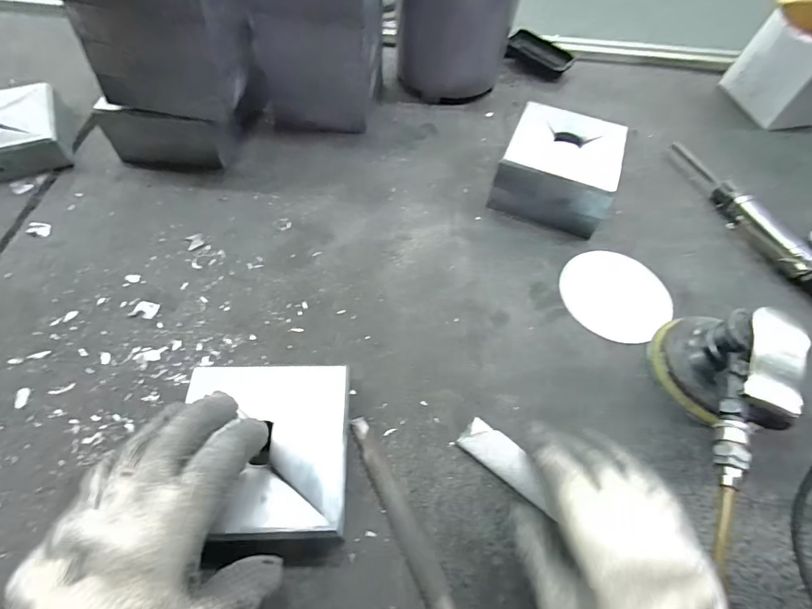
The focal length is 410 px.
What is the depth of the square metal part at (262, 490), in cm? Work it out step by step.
Opposite edges: (264, 366), (264, 540)
Actual span ≈ 13.2 cm
Span in the image = 540 − 366 = 174 px
Depth = focal length × actual span ÷ span in the image = 410 × 13.2 ÷ 174 = 31.1 cm
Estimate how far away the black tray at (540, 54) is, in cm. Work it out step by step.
Opposite edges: (508, 38), (566, 71)
Actual span ≈ 11.0 cm
Span in the image = √((566 − 508)² + (71 − 38)²) = 67 px
Depth = focal length × actual span ÷ span in the image = 410 × 11.0 ÷ 67 = 67.3 cm
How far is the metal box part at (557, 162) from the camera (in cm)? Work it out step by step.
Opposite edges: (504, 152), (617, 189)
Actual span ≈ 14.5 cm
Span in the image = √((617 − 504)² + (189 − 152)²) = 119 px
Depth = focal length × actual span ÷ span in the image = 410 × 14.5 ÷ 119 = 50.0 cm
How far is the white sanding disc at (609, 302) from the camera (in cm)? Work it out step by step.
Opposite edges: (560, 296), (671, 297)
Actual span ≈ 12.3 cm
Span in the image = √((671 − 560)² + (297 − 296)²) = 111 px
Depth = focal length × actual span ÷ span in the image = 410 × 12.3 ÷ 111 = 45.4 cm
